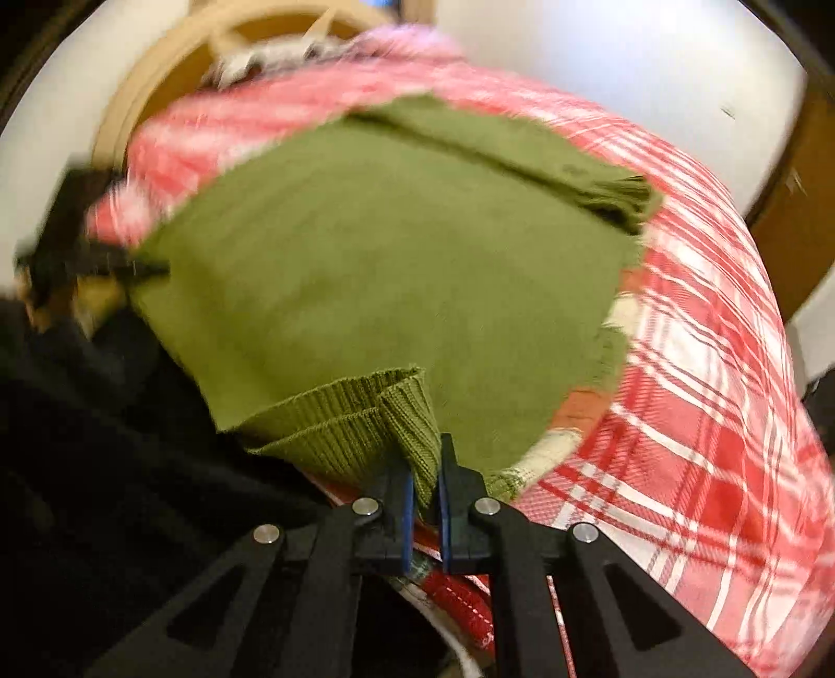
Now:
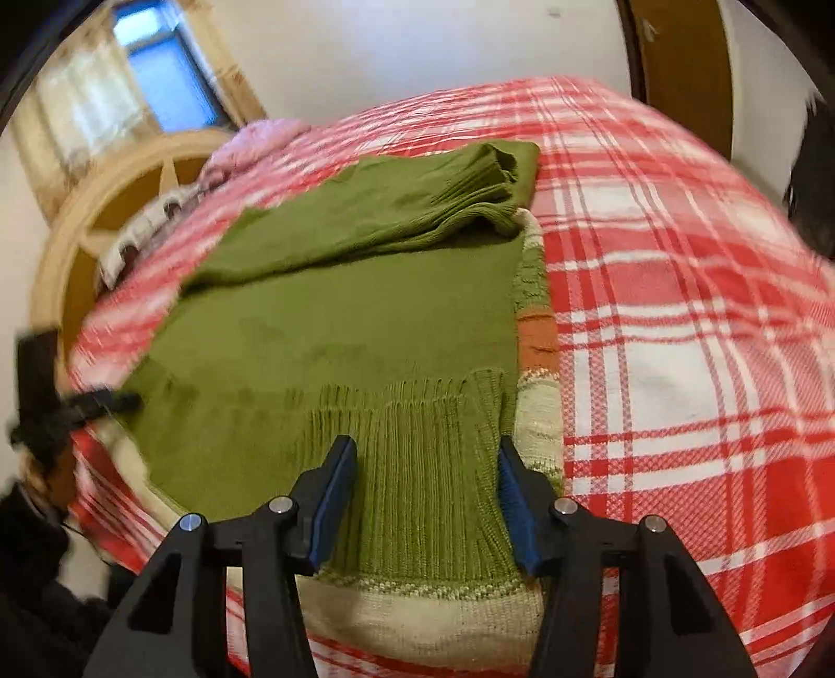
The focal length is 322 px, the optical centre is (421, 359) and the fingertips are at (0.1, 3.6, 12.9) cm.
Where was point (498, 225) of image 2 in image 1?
[628, 222]
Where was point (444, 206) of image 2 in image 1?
[601, 190]
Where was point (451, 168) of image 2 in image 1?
[611, 173]
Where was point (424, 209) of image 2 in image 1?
[588, 184]
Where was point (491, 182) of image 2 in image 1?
[636, 197]
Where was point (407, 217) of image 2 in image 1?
[576, 181]
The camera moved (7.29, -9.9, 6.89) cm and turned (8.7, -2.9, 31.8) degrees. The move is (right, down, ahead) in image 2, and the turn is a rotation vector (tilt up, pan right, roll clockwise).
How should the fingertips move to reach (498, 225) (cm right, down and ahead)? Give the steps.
Same point in image 1: (628, 222)
Lens distortion: too large to triangulate
Depth by eye ≈ 18.6 cm
Right of the camera ≈ 4.9 cm
Down from the camera ≈ -8.4 cm
Offset = (right, down, depth) - fingertips = (4.9, -8.4, 18.6) - (0.1, 3.6, 12.9) = (4.8, -12.0, 5.7) cm
If I closed now, would that point be between the fingertips? no
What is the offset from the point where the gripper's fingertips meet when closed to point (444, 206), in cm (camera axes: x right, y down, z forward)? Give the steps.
Same point in image 1: (601, 190)
Lens distortion: too large to triangulate
Depth by eye ≈ 20.8 cm
Right of the camera ≈ 1.6 cm
Down from the camera ≈ -10.8 cm
Offset = (right, down, depth) - fingertips = (1.6, -10.8, 20.8) - (0.1, 3.6, 12.9) = (1.5, -14.4, 7.9) cm
If I closed now, would that point be between the fingertips? no
